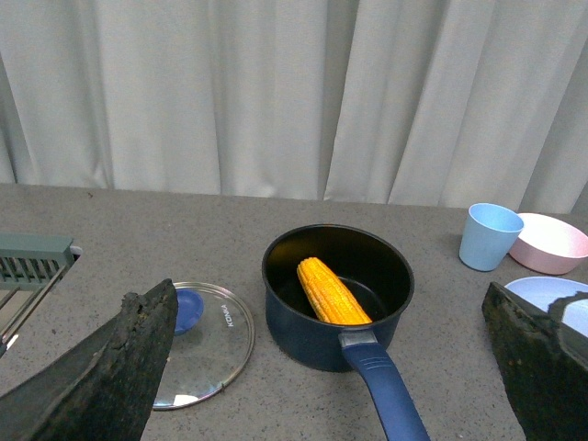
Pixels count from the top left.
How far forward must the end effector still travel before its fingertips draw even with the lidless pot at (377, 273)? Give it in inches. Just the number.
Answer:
11.9
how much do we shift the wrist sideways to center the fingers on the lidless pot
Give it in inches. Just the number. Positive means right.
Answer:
3.9
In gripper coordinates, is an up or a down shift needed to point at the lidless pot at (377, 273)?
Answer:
down
